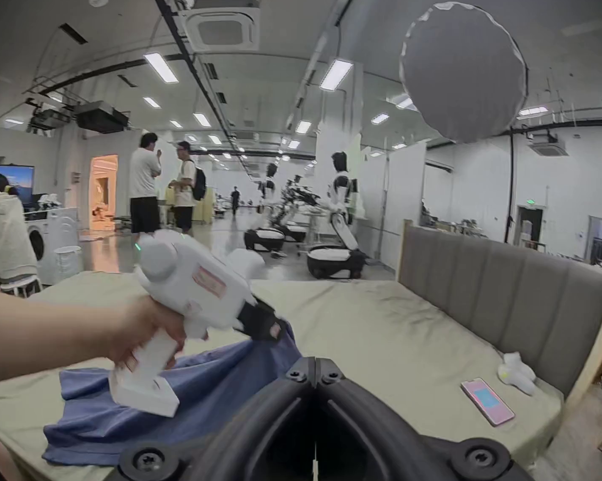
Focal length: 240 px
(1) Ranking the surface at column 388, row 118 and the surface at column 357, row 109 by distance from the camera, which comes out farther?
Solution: The surface at column 388, row 118
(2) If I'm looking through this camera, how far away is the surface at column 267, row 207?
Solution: 4.29 meters
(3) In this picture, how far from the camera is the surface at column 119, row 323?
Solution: 0.18 meters
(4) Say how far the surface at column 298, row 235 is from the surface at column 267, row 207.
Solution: 1.33 meters
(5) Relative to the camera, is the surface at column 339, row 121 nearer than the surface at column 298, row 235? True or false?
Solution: False
